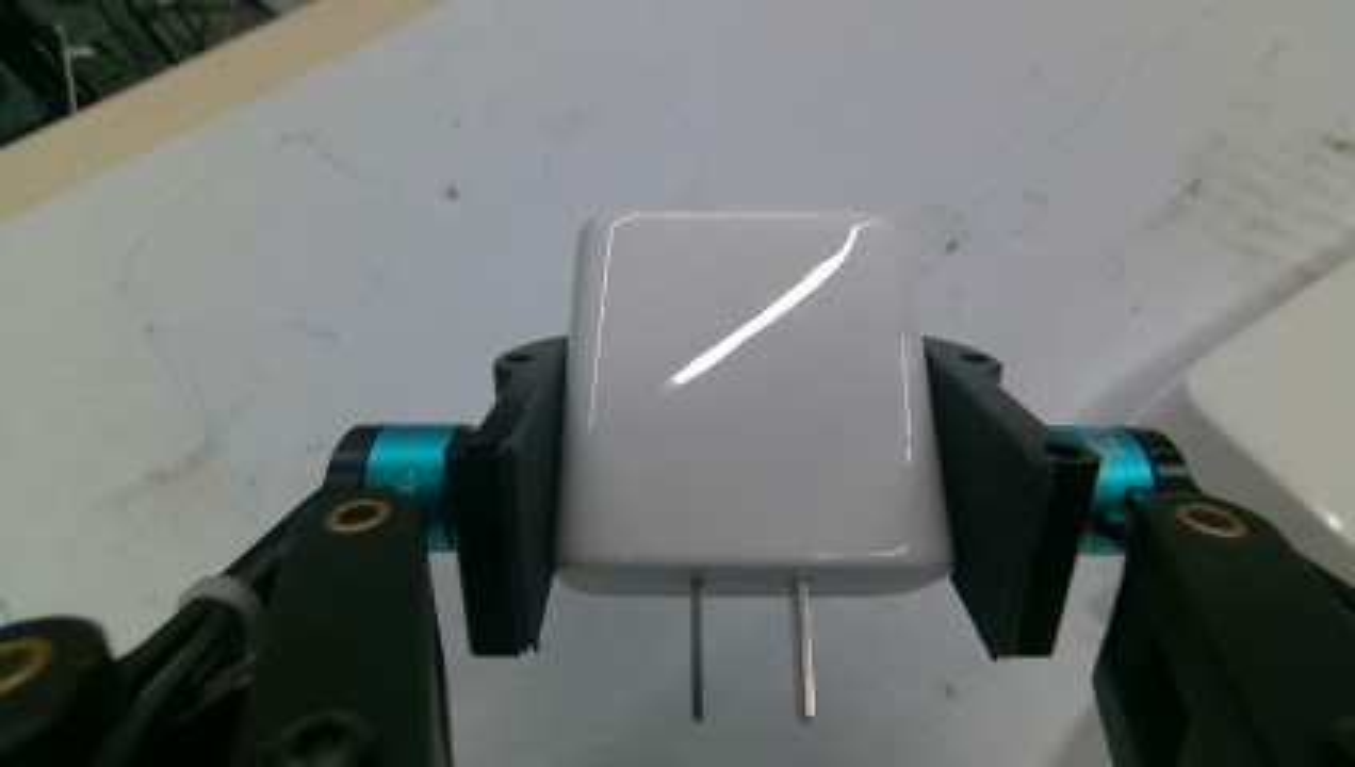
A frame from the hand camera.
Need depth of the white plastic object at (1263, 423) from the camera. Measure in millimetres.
130
